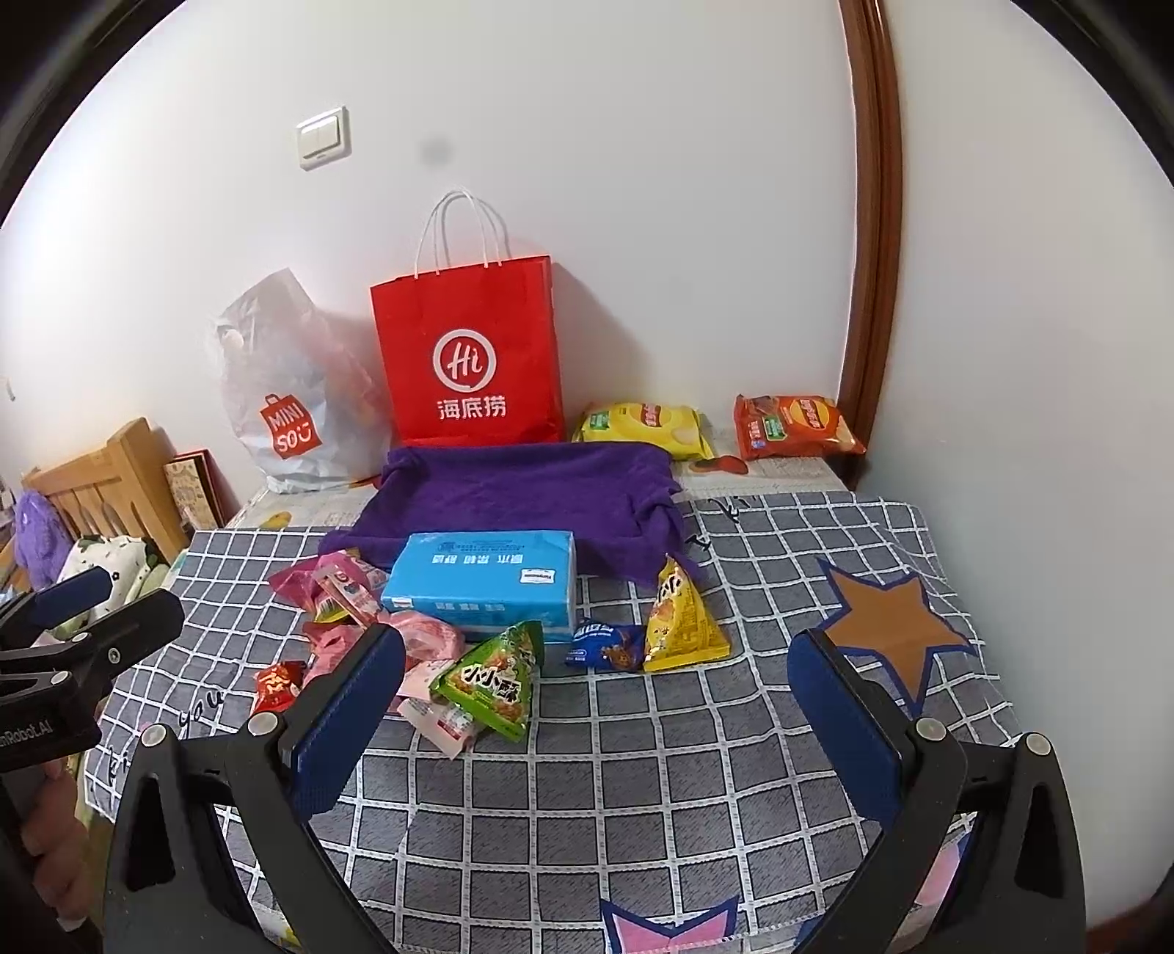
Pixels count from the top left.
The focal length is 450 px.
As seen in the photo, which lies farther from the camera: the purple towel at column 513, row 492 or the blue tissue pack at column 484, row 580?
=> purple towel
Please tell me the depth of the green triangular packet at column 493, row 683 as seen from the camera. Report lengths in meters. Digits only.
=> 0.27
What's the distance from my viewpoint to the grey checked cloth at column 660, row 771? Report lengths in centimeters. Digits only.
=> 26
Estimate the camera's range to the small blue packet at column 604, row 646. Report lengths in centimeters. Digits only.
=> 34
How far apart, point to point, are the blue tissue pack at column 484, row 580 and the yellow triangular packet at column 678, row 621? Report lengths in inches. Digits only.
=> 6
